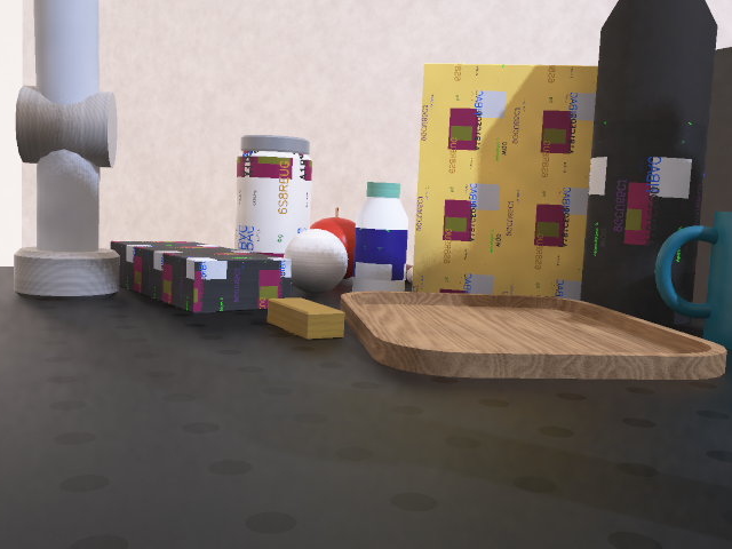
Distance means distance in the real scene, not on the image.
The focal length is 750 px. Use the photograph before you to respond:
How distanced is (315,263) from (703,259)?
0.614 m

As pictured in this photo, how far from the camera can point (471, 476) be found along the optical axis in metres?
0.234

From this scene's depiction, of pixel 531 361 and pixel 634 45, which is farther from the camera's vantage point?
pixel 634 45

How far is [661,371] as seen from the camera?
0.382 m

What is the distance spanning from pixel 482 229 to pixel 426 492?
477 millimetres

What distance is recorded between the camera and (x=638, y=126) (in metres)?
0.569

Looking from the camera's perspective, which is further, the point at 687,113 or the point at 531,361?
the point at 687,113

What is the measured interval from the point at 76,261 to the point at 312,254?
0.612 feet

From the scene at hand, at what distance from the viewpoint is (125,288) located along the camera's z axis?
25.01 inches

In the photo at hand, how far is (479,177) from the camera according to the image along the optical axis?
673mm

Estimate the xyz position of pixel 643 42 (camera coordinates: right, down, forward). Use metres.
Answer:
(0.210, -0.175, 0.564)

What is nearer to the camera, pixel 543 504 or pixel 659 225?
pixel 543 504

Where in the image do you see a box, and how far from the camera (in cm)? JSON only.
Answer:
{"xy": [203, 275], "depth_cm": 52.3}

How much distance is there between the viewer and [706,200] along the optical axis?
3.259 feet

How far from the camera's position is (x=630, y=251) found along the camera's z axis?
577 mm

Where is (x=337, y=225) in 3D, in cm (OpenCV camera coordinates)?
(-2.8, -4.9, 75.7)

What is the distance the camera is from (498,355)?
36.8cm

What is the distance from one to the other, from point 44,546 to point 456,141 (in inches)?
21.79

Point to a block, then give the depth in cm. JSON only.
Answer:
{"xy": [305, 318], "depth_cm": 44.3}
